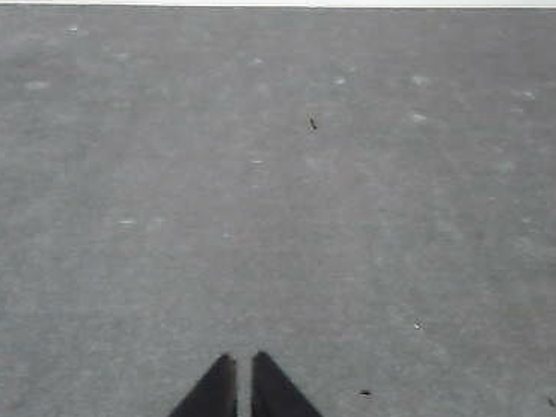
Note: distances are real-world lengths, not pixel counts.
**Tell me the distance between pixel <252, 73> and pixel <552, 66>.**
roughly 25.4 cm

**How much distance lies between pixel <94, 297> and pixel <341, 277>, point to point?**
roughly 12.0 cm

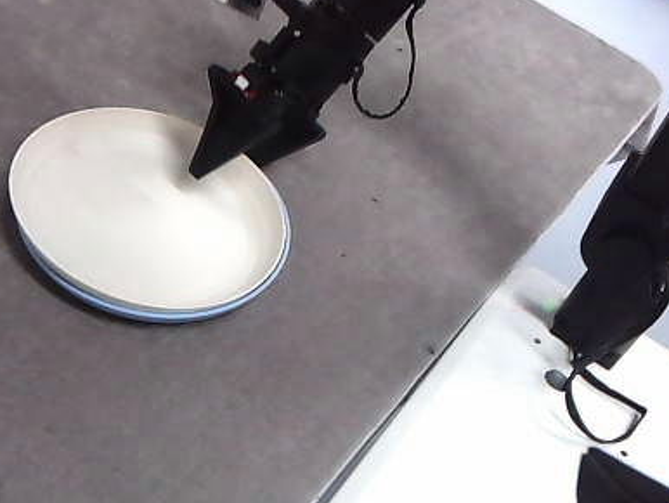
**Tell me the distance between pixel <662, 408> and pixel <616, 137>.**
roughly 37.3 cm

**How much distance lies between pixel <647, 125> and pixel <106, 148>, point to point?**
roughly 68.0 cm

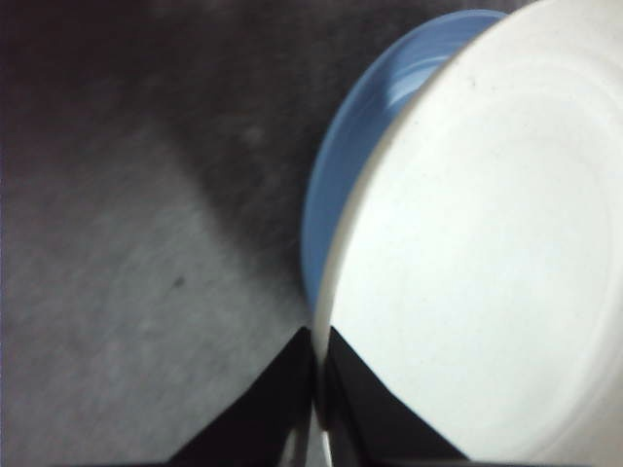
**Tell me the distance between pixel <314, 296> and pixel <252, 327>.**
roughly 3.4 cm

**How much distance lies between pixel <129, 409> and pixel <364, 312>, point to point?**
roughly 12.8 cm

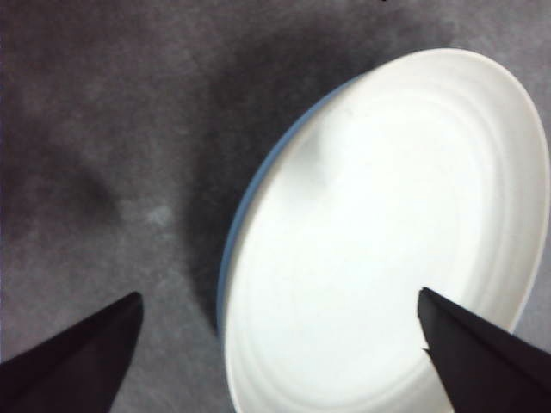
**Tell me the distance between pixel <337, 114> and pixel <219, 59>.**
roughly 5.3 cm

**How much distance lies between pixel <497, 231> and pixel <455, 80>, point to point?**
roughly 10.5 cm

